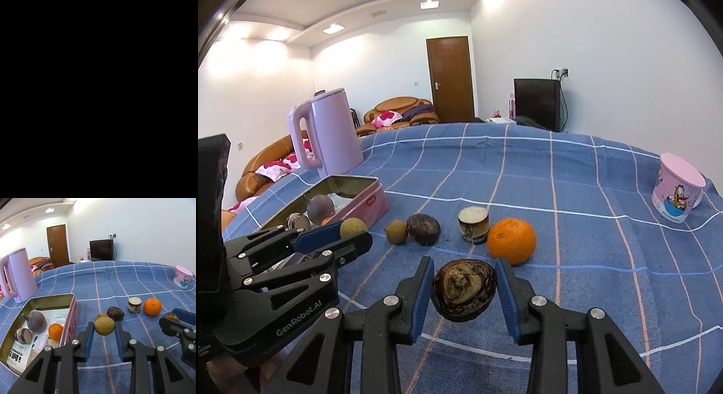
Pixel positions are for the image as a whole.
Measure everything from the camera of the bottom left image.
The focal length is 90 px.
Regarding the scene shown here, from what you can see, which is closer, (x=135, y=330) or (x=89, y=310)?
(x=135, y=330)

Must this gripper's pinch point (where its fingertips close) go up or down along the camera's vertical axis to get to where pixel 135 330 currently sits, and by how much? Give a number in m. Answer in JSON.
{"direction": "down", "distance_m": 0.027}

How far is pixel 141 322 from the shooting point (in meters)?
0.178

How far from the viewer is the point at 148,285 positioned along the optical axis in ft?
1.046

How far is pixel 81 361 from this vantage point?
0.063 m

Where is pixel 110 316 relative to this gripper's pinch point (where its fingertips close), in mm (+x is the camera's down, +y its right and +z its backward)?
(0, 16, -54)

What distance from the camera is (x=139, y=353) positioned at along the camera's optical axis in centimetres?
5.7

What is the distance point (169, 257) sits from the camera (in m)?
0.785

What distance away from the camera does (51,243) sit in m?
3.140

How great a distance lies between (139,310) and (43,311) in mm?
261

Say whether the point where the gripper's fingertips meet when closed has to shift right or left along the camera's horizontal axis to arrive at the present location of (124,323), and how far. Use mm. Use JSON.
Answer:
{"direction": "right", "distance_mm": 46}

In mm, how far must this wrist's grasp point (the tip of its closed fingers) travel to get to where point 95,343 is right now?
49

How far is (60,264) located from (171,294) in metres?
4.327

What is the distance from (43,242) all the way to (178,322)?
4.386 m

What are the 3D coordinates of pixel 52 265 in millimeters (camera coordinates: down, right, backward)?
(-1063, -1566, -2794)

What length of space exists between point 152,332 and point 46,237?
4414 millimetres

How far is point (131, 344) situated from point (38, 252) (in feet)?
14.138

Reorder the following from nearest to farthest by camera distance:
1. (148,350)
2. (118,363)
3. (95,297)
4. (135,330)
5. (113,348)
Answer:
(148,350)
(118,363)
(113,348)
(135,330)
(95,297)

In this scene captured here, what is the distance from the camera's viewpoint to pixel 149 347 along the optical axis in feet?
0.215

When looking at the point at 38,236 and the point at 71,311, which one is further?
the point at 38,236

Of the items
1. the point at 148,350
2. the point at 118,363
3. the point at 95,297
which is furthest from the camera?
the point at 95,297

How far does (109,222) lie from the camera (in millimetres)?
1339

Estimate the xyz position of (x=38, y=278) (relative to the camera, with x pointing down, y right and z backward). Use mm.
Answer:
(-93, -309, -396)

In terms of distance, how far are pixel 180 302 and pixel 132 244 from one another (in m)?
1.301

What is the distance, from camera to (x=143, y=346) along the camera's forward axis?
6.5 cm

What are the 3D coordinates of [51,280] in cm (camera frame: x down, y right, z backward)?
(-7.2, -21.5, -38.1)

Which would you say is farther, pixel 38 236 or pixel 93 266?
pixel 38 236
